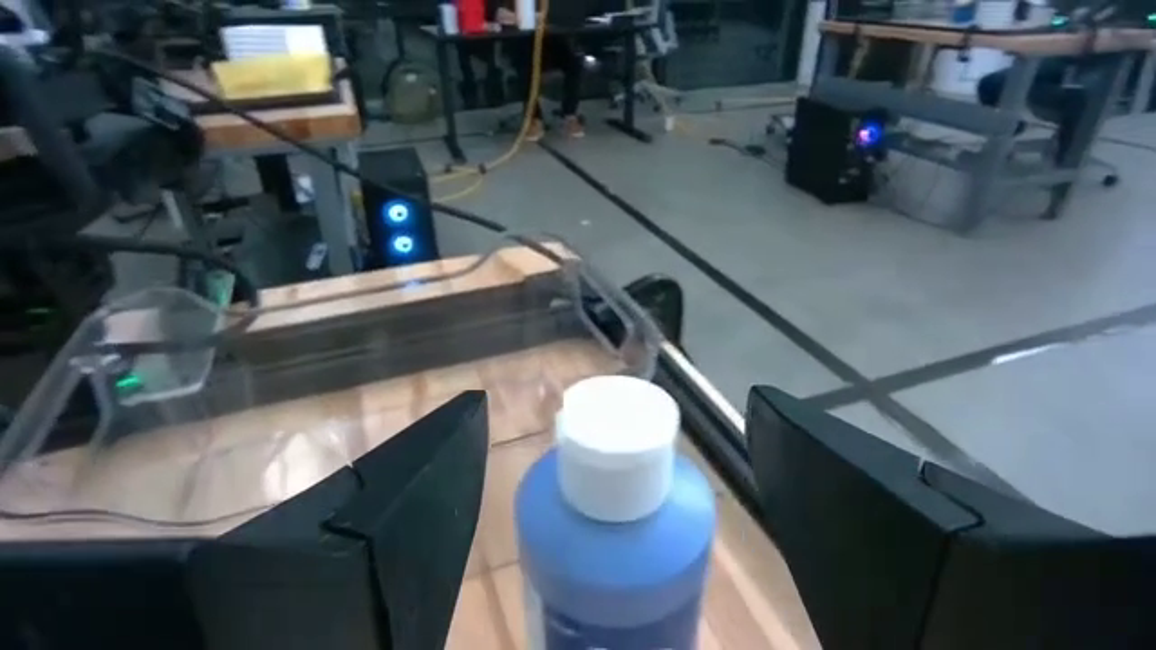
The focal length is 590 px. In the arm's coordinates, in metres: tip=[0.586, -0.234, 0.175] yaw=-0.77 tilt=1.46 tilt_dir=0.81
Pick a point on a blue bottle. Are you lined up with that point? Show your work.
Blue bottle: at (615, 515)
Going straight down, the gripper lands at: (633, 573)
Gap right in the image ~ -0.003 m
Gap up in the image ~ 0.009 m
Image right, in the arm's axes = (cos(yaw), sin(yaw)) = (cos(-0.77), sin(-0.77)) = (0.718, -0.696)
Image up, in the arm's axes = (-sin(yaw), cos(yaw)) = (0.696, 0.718)
Move = gap right * image right + gap up * image up = -0.003 * (0.718, -0.696) + 0.009 * (0.696, 0.718) = (0.004, 0.009) m
Target = tip + move = (0.586, -0.234) + (0.004, 0.009) = (0.590, -0.225) m
Length of the move = sqrt(0.004**2 + 0.009**2) = 0.010 m
Lined up (within 0.02 m)? 0.010 < 0.02, so yes
